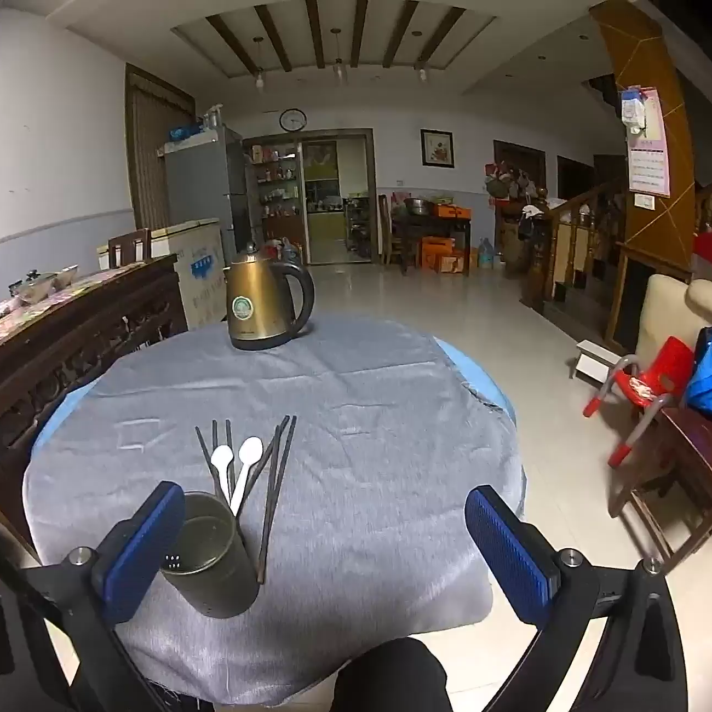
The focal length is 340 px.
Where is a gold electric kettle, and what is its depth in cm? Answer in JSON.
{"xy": [260, 310], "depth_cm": 70.2}
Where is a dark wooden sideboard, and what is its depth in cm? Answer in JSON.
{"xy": [114, 313], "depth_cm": 77.5}
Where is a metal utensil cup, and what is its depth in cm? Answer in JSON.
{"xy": [208, 564], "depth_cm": 20.0}
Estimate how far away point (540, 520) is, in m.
0.892
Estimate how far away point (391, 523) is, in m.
0.332
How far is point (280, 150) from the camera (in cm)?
391.5
